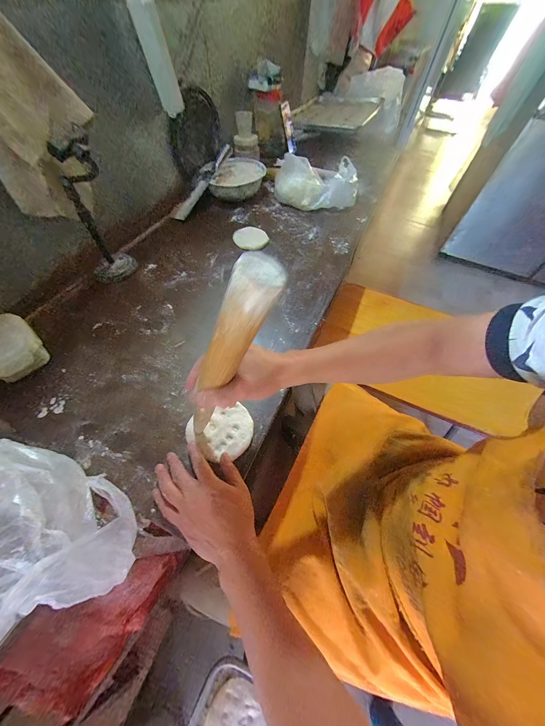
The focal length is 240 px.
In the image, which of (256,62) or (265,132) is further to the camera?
(265,132)

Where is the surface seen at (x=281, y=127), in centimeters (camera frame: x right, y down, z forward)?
(3.8, -104.8, 108.3)

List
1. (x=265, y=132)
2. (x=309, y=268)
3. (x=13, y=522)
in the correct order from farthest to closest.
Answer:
(x=265, y=132), (x=309, y=268), (x=13, y=522)

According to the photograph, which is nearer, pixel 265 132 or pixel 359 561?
pixel 359 561

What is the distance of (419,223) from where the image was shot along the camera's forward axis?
2.270 meters

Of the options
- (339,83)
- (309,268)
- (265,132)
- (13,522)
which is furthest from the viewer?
(339,83)

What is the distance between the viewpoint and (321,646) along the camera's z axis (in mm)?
374

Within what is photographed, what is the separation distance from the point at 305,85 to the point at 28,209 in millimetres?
1851

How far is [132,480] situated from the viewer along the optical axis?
373mm

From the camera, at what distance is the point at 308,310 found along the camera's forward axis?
0.589m

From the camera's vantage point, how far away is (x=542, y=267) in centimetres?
176.0

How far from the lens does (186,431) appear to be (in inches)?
16.14

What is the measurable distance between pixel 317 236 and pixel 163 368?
61.7 cm

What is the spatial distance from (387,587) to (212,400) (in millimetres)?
351

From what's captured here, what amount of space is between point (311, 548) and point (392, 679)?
0.167 metres

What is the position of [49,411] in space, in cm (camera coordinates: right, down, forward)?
(-39.1, 8.5, 42.8)

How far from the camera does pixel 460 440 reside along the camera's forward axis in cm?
95.7

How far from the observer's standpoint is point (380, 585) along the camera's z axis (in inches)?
13.19

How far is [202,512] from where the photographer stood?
31.9cm

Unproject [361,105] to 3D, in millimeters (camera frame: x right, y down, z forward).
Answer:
(556, -1606, 1516)

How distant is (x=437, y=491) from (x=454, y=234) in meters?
2.149

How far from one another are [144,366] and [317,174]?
98.0 centimetres

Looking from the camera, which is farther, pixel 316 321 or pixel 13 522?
pixel 316 321
